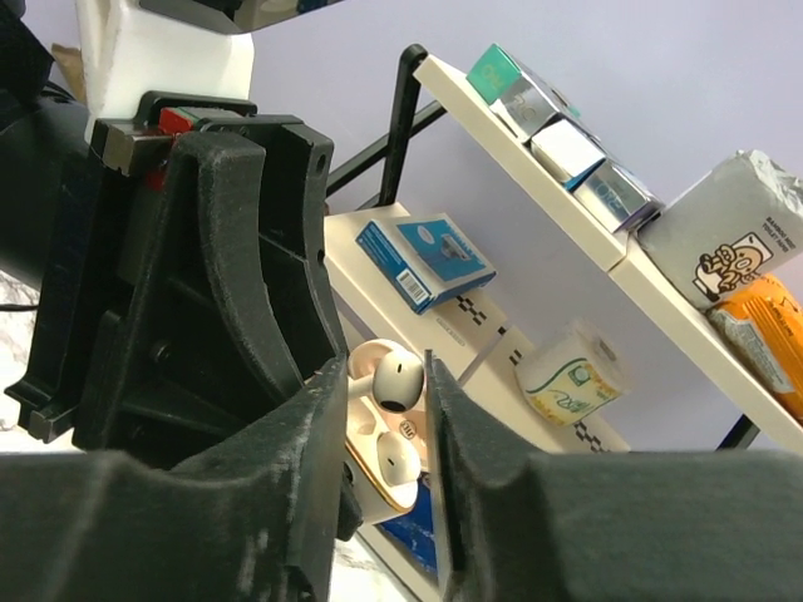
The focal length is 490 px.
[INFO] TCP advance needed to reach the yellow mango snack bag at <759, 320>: 14.1 centimetres
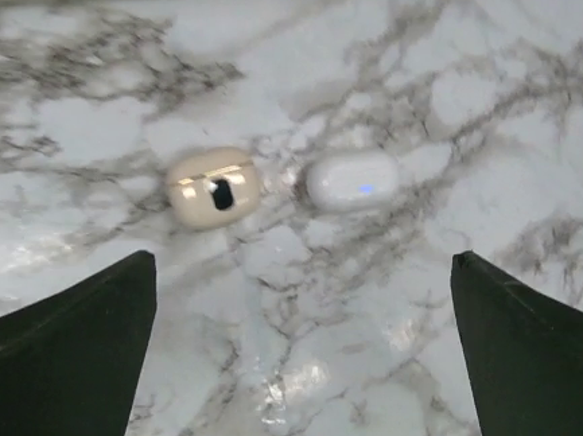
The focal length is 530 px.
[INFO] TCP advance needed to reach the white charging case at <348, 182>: 14.7 centimetres
